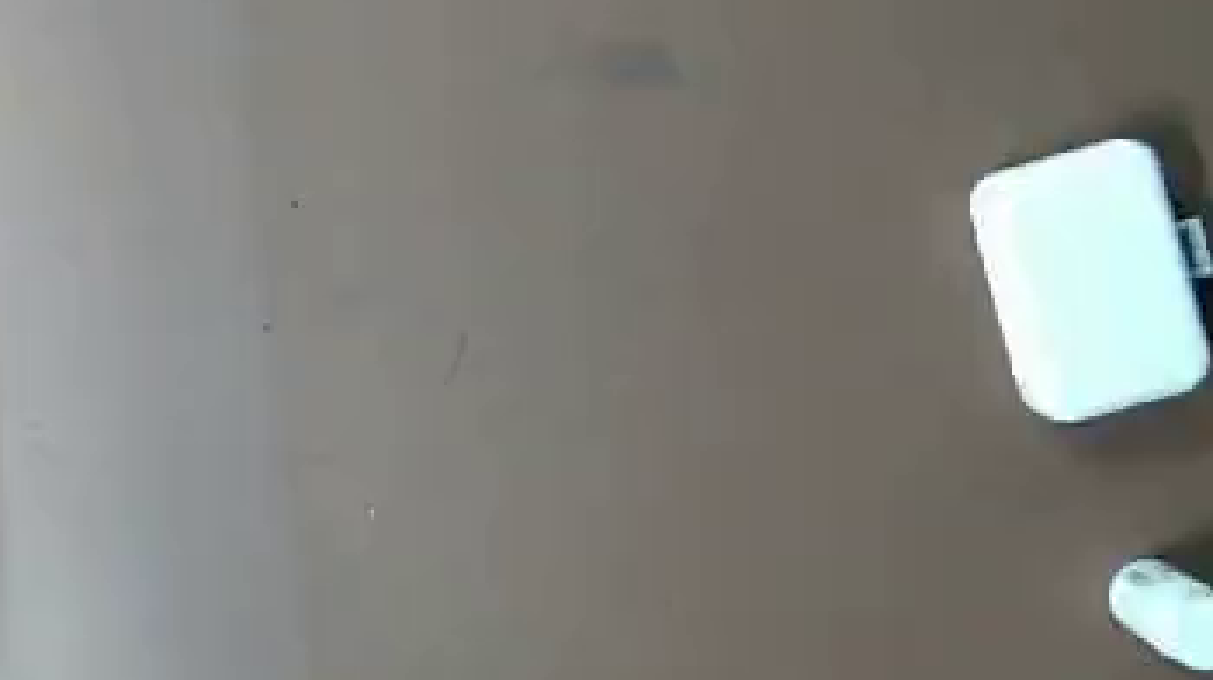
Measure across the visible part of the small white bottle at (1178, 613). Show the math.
Physical size ≈ 3.4 cm
Edge pixels: (1155, 649), (1201, 580)
Size in pixels = √((1201 − 1155)² + (649 − 580)²) = 83 px
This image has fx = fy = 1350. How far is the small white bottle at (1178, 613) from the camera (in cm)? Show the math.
Depth = focal length × physical size / size in pixels = 1350 × 3.4 / 83 = 55.3 cm
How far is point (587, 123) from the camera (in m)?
0.588
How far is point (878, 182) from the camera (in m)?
0.584
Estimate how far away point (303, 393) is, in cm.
59.6
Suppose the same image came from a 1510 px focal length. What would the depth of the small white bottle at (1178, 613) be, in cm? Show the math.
Depth = focal length × physical size / size in pixels = 1510 × 3.4 / 83 = 61.9 cm
